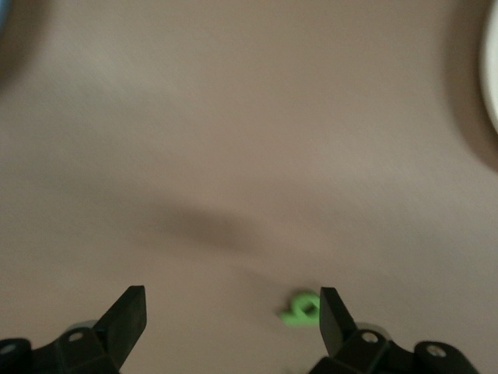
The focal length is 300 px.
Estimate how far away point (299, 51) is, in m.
0.211
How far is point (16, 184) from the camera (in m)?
0.224
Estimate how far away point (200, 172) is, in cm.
22.3
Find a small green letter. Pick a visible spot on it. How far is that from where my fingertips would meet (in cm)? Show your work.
Where the fingertips would meet: at (232, 304), depth ≈ 16.4 cm
Small green letter: at (303, 309), depth ≈ 23.4 cm
Forward = object depth − fingertip depth = 23.4 − 16.4 = 7.0 cm
Right of the fingertips ≈ 5.0 cm
Down from the fingertips ≈ 3.1 cm
Total distance = √(forward² + right² + down²) = √(7.0² + 5.0² + 3.1²) = 9.1 cm
